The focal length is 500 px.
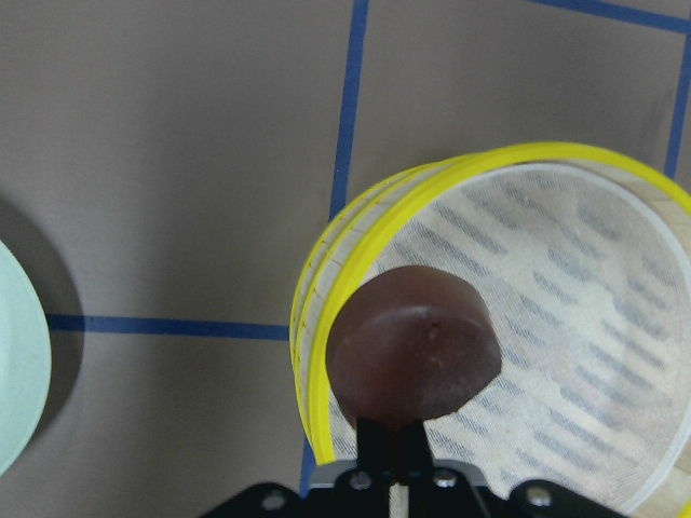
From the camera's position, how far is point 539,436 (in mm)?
270

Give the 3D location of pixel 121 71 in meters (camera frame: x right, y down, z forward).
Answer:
(-0.133, -0.109, 0.290)

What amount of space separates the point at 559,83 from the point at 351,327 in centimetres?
28.1

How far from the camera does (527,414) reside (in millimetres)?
267

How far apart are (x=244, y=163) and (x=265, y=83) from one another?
5.0 centimetres

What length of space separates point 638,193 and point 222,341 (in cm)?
24.9

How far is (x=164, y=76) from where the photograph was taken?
0.967ft

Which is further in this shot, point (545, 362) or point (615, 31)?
point (615, 31)

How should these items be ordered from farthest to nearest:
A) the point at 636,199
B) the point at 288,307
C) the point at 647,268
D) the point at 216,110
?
the point at 288,307 > the point at 216,110 > the point at 647,268 > the point at 636,199

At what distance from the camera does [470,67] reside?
32.9 centimetres

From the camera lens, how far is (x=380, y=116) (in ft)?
1.054

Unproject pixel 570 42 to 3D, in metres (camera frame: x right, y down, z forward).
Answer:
(0.150, -0.147, 0.340)

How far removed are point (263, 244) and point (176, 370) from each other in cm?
9.7

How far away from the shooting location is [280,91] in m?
0.308

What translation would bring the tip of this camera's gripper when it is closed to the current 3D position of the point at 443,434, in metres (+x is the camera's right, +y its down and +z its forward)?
(0.036, 0.033, 0.098)

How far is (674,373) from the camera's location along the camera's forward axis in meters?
0.278

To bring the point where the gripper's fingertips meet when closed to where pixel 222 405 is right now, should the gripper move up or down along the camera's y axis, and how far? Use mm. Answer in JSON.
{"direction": "down", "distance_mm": 37}

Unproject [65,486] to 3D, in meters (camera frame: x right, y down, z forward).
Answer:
(-0.178, 0.143, 0.310)

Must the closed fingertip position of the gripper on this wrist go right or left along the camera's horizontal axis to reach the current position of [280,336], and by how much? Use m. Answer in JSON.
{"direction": "left", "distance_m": 0.057}

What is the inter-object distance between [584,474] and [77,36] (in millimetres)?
378

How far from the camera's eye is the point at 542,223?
25.5cm

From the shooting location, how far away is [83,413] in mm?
307

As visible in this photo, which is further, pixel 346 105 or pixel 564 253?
pixel 346 105

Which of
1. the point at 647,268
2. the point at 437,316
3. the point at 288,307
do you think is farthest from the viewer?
the point at 288,307

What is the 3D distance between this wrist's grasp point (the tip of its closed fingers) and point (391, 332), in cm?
4.3

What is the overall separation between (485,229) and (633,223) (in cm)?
8.1

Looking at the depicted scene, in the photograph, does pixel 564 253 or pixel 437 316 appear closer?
pixel 437 316
